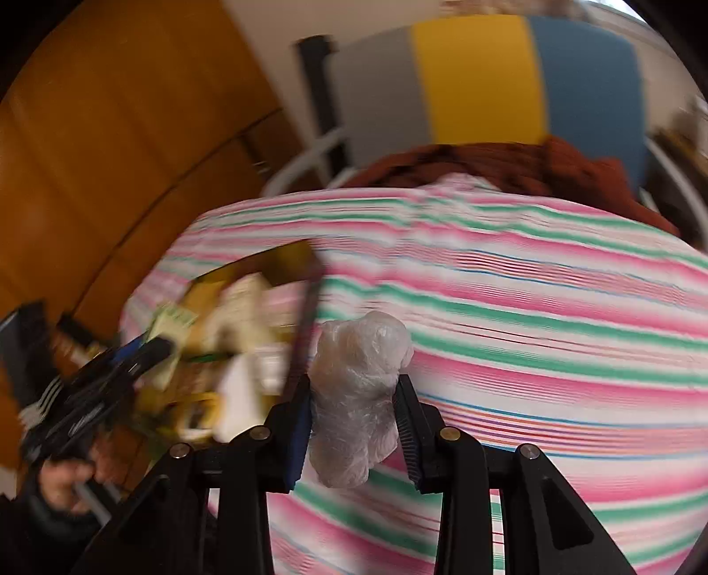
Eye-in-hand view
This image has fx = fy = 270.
What's the z-distance of the spot at (407, 520) from the camera? Round it.

Roughly 0.16 m.

I need the actual distance from the spot at (379, 124) to the spot at (299, 326), not the on-screen one. Round it.

Roughly 0.89 m.

What's the z-distance of the spot at (379, 124) from the camera? Round it.

Roughly 0.82 m.

Does the spot at (457, 246) lie farther from the camera than the spot at (203, 289)? Write 1 for yes and 0 for no.

0

Which of these is closer to the viewer: the spot at (265, 152) or the spot at (299, 326)?

The spot at (299, 326).

how far away is the spot at (266, 367) from the camera in this shot
Round it.

Roughly 0.27 m.

What's the 3D distance the spot at (203, 289) to the spot at (407, 520)? Round it.

Roughly 0.44 m.

